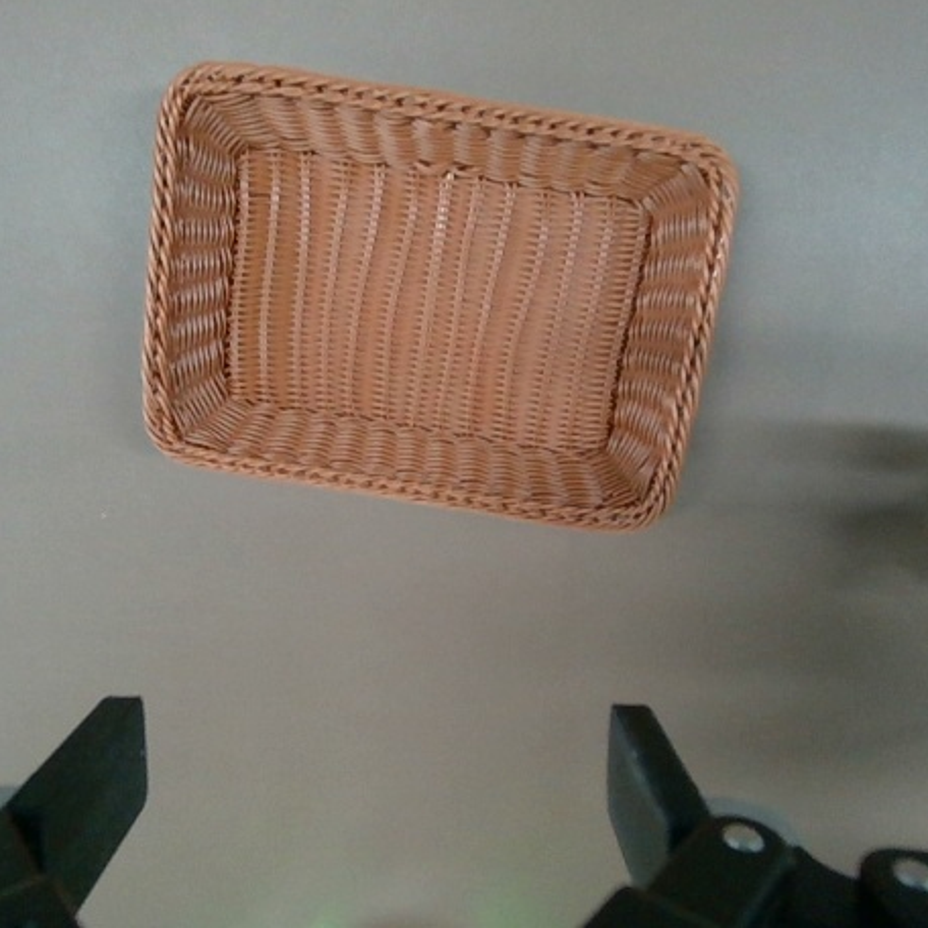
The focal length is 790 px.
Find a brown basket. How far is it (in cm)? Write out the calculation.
Position in the image: (442, 298)
Opposite edges: (151, 252), (707, 341)
Span in the image = sqrt((707 - 151)^2 + (341 - 252)^2) = 563 px
True span: about 34.4 cm
Distance from the camera = focal length * true span / span in the image = 790 * 34.4 / 563 = 48.3 cm
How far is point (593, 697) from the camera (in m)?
0.600
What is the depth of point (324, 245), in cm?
53.1
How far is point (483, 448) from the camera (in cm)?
55.3
